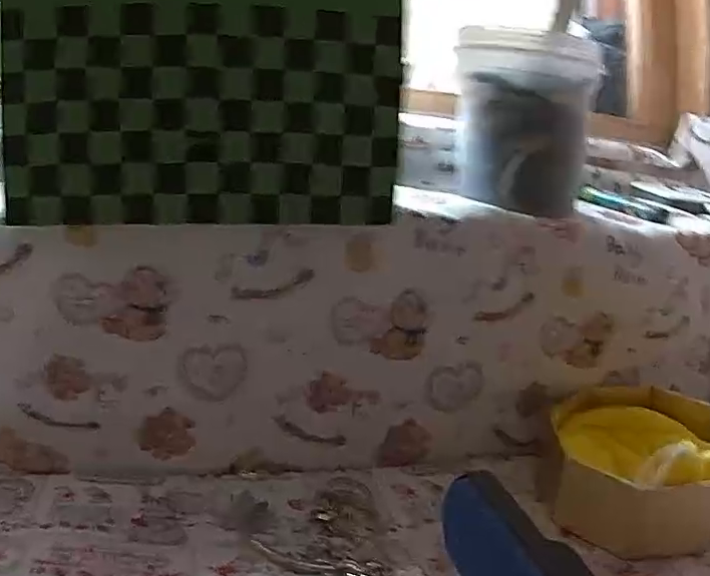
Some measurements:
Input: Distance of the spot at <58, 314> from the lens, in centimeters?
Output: Around 26.1 centimeters.
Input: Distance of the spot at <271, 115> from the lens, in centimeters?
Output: Around 24.4 centimeters.
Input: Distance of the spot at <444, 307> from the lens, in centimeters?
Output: Around 32.2 centimeters.
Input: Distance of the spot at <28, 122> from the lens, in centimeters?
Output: Around 21.4 centimeters.
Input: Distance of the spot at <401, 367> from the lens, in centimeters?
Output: Around 32.4 centimeters.
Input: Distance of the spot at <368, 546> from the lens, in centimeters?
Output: Around 27.1 centimeters.
